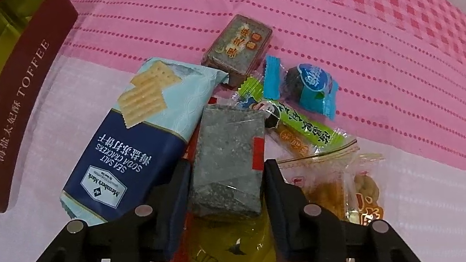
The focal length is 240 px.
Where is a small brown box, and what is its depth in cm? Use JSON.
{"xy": [237, 50], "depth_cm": 15.0}
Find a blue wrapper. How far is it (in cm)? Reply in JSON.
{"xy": [123, 162], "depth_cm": 11.1}
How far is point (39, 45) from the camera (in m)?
0.163
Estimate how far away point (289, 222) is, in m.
0.073
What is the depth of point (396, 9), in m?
0.198
